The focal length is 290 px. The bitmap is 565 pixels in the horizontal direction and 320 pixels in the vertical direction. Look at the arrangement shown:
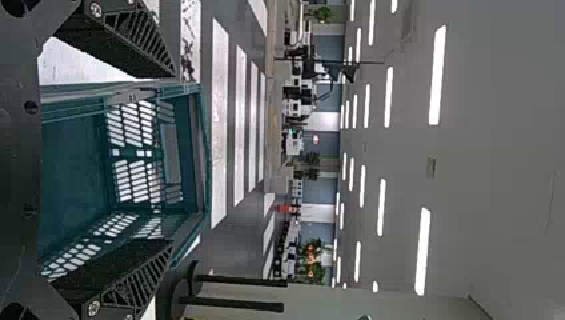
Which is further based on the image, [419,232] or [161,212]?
[419,232]

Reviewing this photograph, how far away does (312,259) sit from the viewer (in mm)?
10543

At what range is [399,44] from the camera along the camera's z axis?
558.3 centimetres

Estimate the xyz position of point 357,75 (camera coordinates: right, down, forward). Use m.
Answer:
(2.623, -2.916, 10.086)

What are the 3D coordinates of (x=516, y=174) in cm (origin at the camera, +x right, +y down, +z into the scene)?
(187.5, 12.3, 229.7)

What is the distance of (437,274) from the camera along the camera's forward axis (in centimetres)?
357.3

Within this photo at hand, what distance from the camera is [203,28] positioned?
8.872ft

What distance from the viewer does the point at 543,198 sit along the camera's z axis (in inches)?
79.98

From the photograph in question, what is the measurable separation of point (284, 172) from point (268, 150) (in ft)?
4.802

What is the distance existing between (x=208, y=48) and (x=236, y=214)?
92.95 inches

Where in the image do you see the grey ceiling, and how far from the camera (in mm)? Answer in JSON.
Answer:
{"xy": [500, 134], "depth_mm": 2516}

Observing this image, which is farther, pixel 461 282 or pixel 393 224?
pixel 393 224

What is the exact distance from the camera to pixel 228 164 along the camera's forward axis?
371.9cm

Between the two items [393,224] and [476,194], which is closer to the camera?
[476,194]

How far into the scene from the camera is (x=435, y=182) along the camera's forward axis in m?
3.779

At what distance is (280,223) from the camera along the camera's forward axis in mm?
10741

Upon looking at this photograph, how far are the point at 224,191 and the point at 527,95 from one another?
3.088 m

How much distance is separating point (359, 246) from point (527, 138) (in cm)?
690.6
